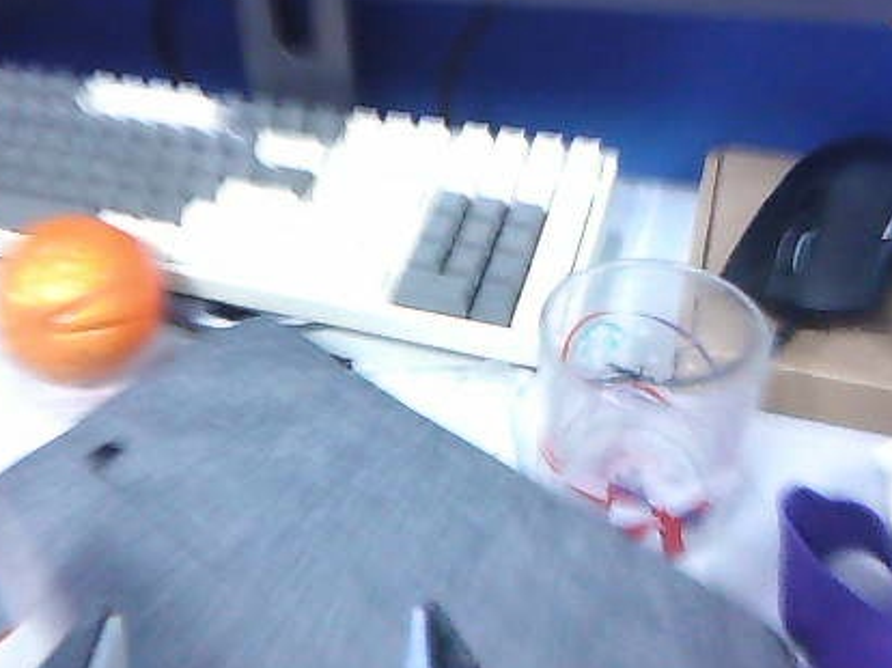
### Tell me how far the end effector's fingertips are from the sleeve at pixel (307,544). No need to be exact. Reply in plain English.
Close to 250mm.

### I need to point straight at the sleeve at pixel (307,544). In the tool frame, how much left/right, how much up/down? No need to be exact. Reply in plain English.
Move 13mm left and 183mm down.

